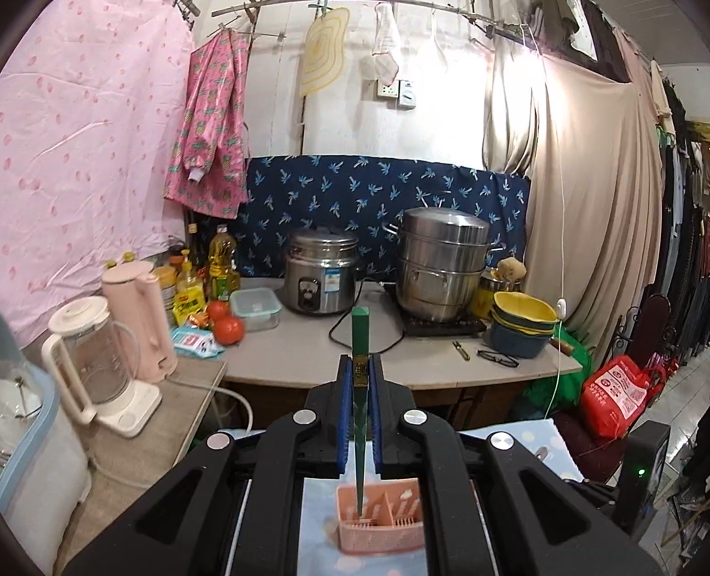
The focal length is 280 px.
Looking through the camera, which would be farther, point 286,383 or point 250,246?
point 250,246

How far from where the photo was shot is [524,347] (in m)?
0.721

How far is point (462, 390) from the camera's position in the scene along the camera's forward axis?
836 mm

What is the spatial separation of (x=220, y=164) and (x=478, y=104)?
1141 mm

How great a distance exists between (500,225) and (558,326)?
0.541m

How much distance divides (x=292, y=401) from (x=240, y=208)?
0.771 meters

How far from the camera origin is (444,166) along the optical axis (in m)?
1.014

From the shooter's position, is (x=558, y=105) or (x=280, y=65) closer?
(x=558, y=105)

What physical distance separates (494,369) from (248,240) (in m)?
1.037

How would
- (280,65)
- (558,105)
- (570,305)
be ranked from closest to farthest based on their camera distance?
(558,105)
(280,65)
(570,305)

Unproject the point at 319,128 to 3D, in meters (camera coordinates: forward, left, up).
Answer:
(1.041, 0.152, 0.666)

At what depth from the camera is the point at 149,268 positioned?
46.0cm

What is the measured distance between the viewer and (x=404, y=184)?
103.6cm

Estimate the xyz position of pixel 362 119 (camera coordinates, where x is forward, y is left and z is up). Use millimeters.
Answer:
(1037, -30, 708)

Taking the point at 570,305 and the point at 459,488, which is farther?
the point at 570,305

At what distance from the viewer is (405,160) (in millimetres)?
1003

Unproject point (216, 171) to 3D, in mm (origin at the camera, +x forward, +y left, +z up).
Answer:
(881, 510, 428)

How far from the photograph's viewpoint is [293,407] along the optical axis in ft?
2.611

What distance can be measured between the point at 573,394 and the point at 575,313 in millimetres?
501

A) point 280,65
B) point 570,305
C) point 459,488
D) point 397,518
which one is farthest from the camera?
point 570,305

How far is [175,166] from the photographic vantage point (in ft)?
2.376

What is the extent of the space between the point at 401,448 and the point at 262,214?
1126mm

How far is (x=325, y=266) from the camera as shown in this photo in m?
0.843
